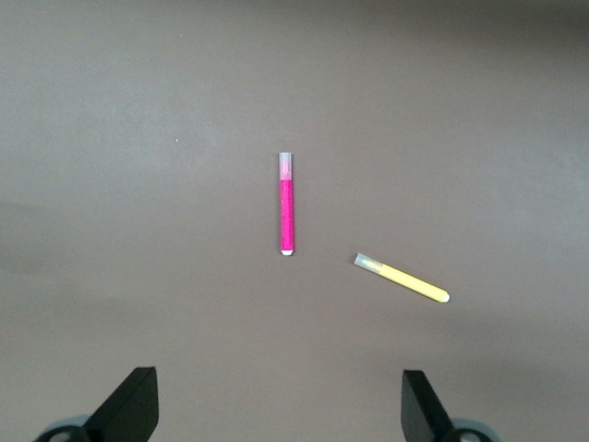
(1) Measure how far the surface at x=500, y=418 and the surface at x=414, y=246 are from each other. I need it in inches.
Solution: 10.5
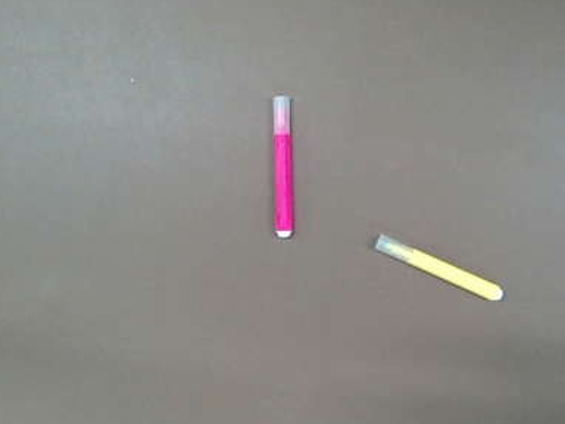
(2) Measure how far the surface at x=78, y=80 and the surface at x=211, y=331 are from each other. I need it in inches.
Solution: 10.9
